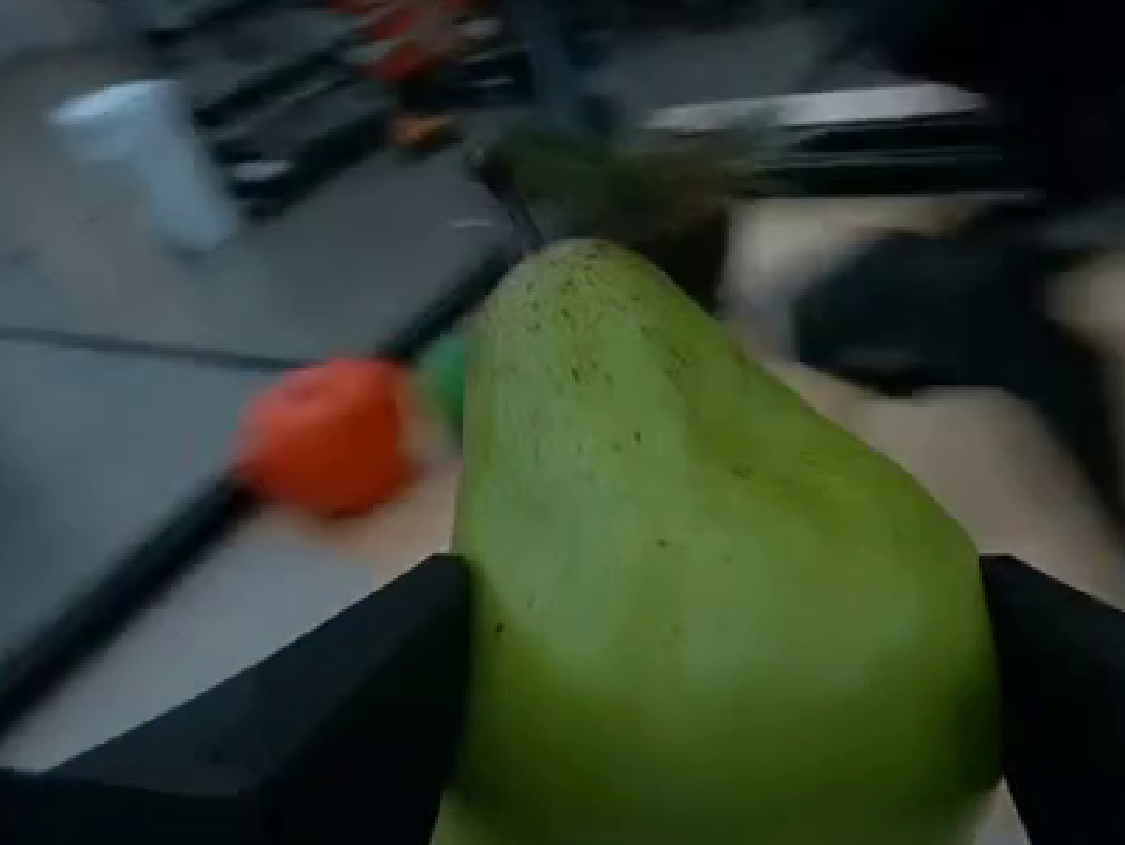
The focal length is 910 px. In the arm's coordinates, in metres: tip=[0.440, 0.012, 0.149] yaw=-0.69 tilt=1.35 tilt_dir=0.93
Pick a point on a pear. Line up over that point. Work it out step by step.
Pear: at (728, 773)
Where the gripper would land: (732, 607)
Error right in the image: about -0.001 m
Error up in the image: about -0.028 m
Image right, in the arm's axes = (cos(yaw), sin(yaw)) = (cos(-0.69), sin(-0.69)) = (0.771, -0.637)
Image up, in the arm's axes = (-sin(yaw), cos(yaw)) = (0.637, 0.771)
Move = error right * image right + error up * image up = -0.001 * (0.771, -0.637) + (-0.028) * (0.637, 0.771) = (-0.019, -0.021) m
Target = tip + move = (0.440, 0.012) + (-0.019, -0.021) = (0.421, -0.009) m
Distance to move = sqrt((-0.019)^2 + (-0.021)^2) = 0.028 m
Already lined up (within 0.02 m)? 0.028 >= 0.02, so no
